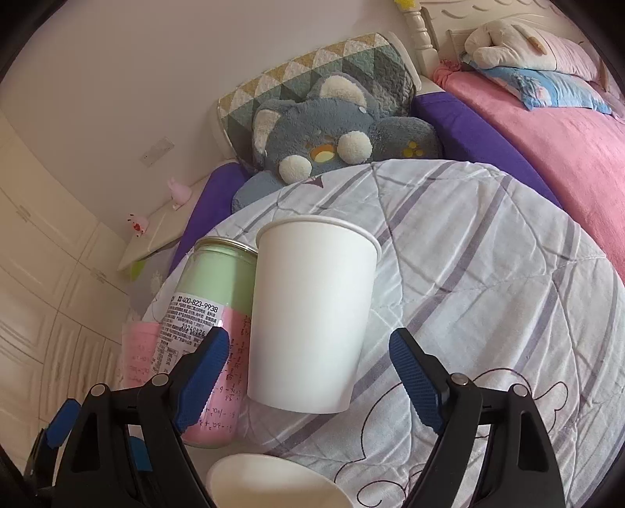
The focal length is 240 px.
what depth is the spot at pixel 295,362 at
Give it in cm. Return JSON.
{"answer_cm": 9.9}

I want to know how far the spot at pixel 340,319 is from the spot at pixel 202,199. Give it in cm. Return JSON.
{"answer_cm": 72.8}

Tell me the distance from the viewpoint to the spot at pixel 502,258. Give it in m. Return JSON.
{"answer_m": 0.117}

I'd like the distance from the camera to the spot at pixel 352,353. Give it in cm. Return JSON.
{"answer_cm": 10.8}

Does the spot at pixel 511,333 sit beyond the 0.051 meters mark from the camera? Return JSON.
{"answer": true}

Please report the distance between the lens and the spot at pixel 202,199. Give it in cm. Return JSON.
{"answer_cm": 69.6}

